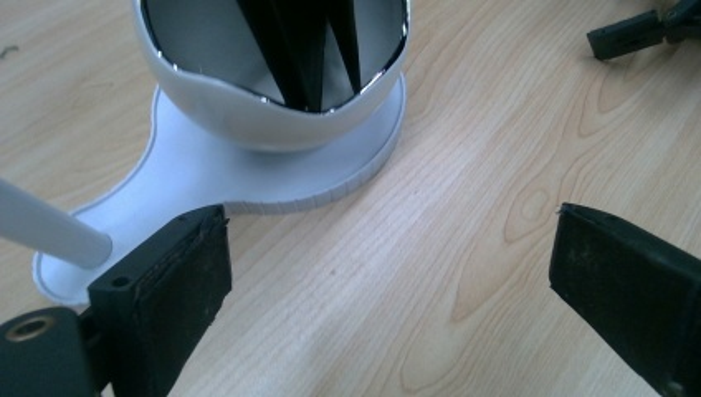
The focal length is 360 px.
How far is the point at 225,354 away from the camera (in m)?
0.180

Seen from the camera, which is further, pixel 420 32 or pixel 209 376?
pixel 420 32

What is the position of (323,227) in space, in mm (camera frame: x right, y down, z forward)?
(-16, 17, 211)

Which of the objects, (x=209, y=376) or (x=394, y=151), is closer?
(x=209, y=376)

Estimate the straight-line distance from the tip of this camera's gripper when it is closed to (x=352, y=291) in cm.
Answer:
9.2

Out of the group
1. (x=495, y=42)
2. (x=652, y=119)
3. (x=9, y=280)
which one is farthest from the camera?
(x=495, y=42)

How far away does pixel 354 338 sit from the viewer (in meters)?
0.184

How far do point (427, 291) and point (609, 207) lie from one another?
4.92 inches

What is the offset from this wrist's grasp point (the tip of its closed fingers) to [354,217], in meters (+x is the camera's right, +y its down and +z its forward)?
(-0.007, 0.004, 0.100)

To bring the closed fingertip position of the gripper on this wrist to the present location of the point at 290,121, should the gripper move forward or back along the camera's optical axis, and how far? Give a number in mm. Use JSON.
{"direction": "forward", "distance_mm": 45}

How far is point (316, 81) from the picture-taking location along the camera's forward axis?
0.195m

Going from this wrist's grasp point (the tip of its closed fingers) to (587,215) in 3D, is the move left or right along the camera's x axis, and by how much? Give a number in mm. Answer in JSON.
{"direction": "right", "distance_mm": 46}

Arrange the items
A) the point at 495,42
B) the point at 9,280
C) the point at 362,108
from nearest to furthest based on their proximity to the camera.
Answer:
the point at 362,108
the point at 9,280
the point at 495,42

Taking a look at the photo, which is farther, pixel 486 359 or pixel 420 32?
pixel 420 32

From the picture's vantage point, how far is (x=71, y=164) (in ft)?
0.758

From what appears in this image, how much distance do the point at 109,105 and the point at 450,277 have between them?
10.12 inches

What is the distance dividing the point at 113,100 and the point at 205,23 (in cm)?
11.0

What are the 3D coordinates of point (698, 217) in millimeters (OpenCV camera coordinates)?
(206, 11, 212)

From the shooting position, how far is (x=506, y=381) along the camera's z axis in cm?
17.4

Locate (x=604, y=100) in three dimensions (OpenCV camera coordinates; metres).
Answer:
(0.180, -0.070, 0.252)

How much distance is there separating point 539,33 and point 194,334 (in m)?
0.319

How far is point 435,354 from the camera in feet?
0.589

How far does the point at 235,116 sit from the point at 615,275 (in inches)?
5.67

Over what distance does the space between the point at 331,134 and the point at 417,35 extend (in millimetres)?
155

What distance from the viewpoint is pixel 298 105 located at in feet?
0.598

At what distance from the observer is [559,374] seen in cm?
17.5

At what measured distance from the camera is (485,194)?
21.9cm
